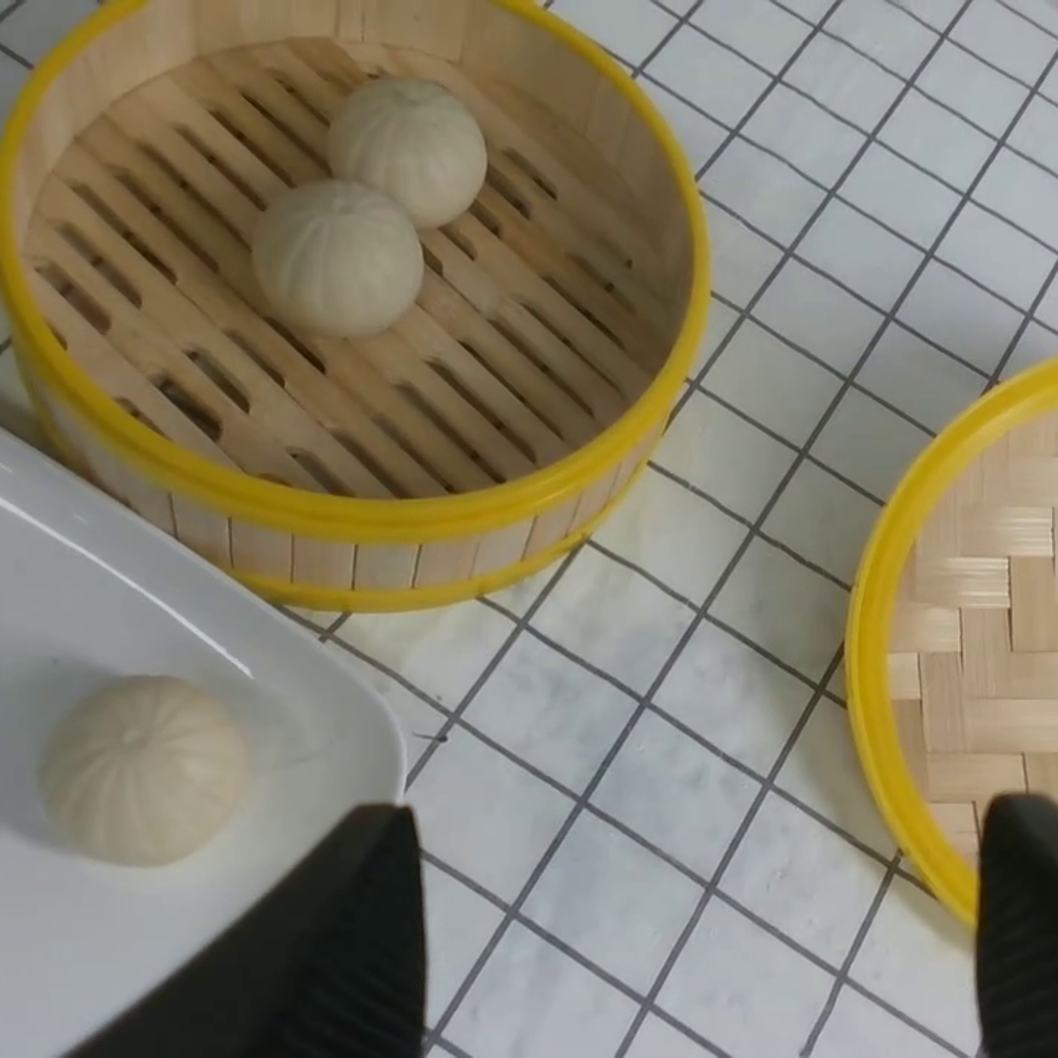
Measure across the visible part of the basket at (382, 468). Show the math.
Actual size ≈ 20.7 cm
Edges: (5, 304), (704, 304)
Apparent size = 704 - 5 = 699 px
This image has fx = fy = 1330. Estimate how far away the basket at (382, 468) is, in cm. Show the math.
Depth = focal length * actual size / apparent size = 1330 * 20.7 / 699 = 39.4 cm
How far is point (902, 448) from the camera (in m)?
0.499
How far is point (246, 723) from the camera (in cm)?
39.2
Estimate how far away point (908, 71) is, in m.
0.587
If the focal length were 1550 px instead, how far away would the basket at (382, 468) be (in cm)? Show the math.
Depth = focal length * actual size / apparent size = 1550 * 20.7 / 699 = 45.9 cm
